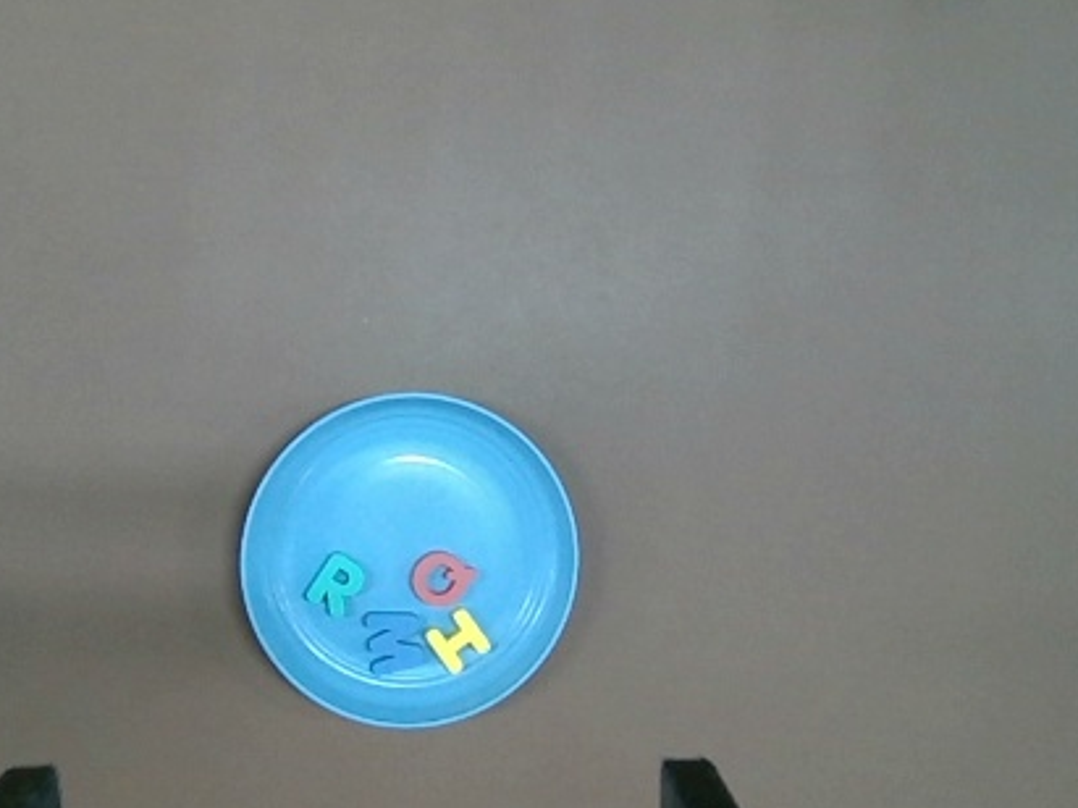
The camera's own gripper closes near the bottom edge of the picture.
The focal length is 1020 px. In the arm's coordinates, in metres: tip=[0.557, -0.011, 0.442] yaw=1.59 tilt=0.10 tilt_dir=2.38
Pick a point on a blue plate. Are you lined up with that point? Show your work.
Blue plate: pixel (410, 531)
Going straight down, the gripper lands at: (353, 473)
Error right in the image ≈ 0.033 m
Error up in the image ≈ -0.036 m
Image right, in the arm's axes = (cos(yaw), sin(yaw)) = (cos(1.59), sin(1.59)) = (-0.019, 1.000)
Image up, in the arm's axes = (-sin(yaw), cos(yaw)) = (-1.000, -0.019)
Move = error right * image right + error up * image up = 0.033 * (-0.019, 1.000) + (-0.036) * (-1.000, -0.019) = (0.035, 0.034) m
Goal = tip + move = (0.557, -0.011) + (0.035, 0.034) = (0.592, 0.023) m
Distance to move = sqrt(0.035^2 + 0.034^2) = 0.049 m
Lined up (within 0.02 m)? 0.049 >= 0.02, so no
